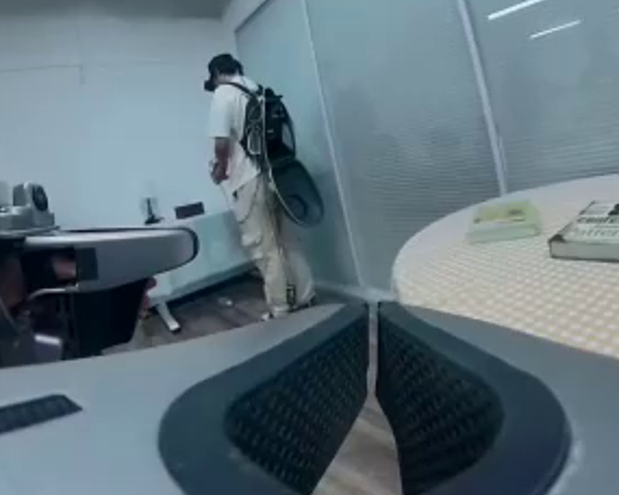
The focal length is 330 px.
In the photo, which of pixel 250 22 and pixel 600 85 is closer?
pixel 600 85

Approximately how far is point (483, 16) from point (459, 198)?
86.9 cm

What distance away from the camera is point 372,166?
72.59 inches

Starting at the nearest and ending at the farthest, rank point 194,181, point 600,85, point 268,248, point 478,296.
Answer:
point 478,296 → point 600,85 → point 268,248 → point 194,181

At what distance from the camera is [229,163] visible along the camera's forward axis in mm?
1868

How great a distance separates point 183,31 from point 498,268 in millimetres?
3220

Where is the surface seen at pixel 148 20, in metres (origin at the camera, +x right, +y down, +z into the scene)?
(-1.556, -1.905, 2.395)

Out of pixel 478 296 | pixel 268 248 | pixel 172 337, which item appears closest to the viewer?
pixel 478 296

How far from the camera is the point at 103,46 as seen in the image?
7.435ft

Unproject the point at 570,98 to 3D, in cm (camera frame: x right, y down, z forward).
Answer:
(98.5, -50.7, 90.2)

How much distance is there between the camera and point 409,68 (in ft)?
4.611

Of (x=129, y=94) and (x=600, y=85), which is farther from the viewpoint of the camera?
(x=129, y=94)

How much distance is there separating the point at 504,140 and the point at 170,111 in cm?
263.4

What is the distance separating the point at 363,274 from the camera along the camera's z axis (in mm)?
2255

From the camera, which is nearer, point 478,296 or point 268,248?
point 478,296

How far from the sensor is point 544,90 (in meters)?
0.966

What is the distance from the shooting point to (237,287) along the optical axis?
3054 mm

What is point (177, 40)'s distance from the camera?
254.8cm

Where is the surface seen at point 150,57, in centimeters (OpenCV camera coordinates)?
(-147.4, -155.8, 248.0)

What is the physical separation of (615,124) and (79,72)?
137.69 inches

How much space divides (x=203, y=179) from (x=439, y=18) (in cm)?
233.5

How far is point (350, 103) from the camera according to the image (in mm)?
1804

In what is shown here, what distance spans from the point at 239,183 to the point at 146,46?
5.927ft
